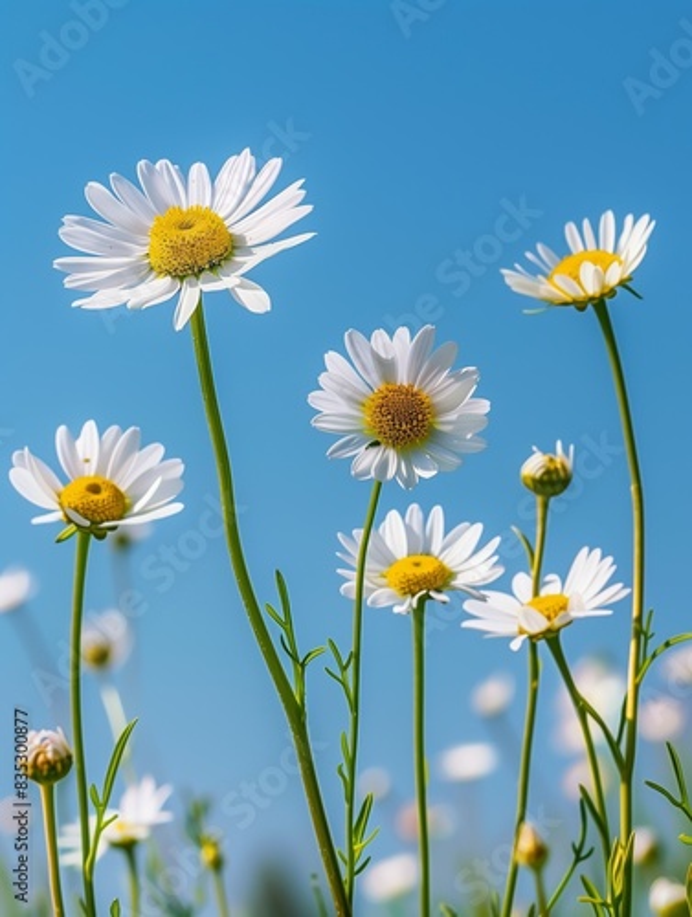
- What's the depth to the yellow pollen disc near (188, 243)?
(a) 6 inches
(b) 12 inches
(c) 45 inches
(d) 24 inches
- b
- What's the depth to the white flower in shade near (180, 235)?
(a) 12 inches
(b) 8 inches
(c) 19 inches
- a
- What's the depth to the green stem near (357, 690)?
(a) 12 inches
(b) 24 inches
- a
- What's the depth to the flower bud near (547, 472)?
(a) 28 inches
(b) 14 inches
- b
